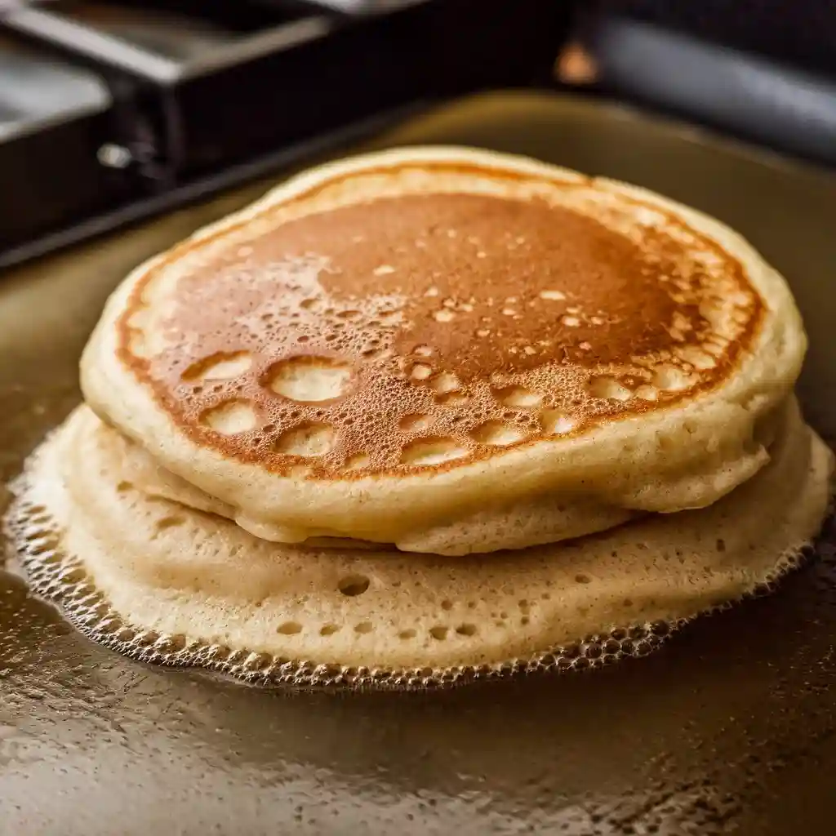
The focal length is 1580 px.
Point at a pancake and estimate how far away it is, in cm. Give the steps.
Position in the image: (388, 592)
Endpoints: (31, 575), (798, 557)
Size in the image = √((798 − 31)² + (575 − 557)²) = 767 px
Actual size ≈ 11.4 cm
Distance = focal length × actual size / size in the image = 1580 × 11.4 / 767 = 23.5 cm
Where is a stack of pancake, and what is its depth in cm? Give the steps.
Position in the image: (430, 429)
Endpoints: (21, 487), (793, 376)
Size in the image = √((793 − 21)² + (487 − 376)²) = 780 px
Actual size ≈ 11.9 cm
Distance = focal length × actual size / size in the image = 1580 × 11.9 / 780 = 24.1 cm
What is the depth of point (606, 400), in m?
0.236
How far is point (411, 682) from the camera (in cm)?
22.7
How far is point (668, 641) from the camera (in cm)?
23.4
